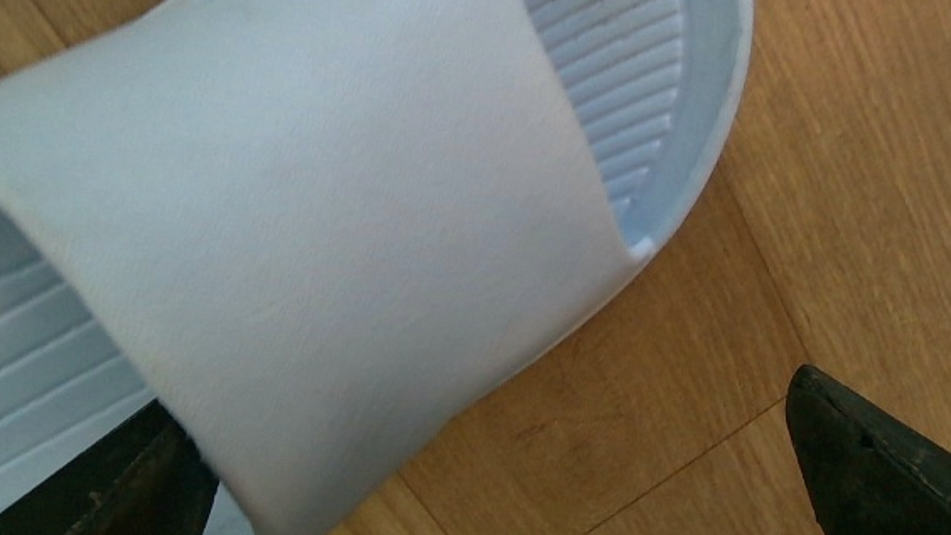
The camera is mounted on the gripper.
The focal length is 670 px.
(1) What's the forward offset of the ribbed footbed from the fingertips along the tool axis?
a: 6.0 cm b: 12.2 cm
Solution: a
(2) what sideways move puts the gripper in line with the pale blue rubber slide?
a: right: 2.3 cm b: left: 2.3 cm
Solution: b
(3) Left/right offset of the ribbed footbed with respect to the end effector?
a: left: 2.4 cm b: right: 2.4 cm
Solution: b
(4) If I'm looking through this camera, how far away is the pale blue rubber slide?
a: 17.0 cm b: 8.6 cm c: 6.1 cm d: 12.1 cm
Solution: b
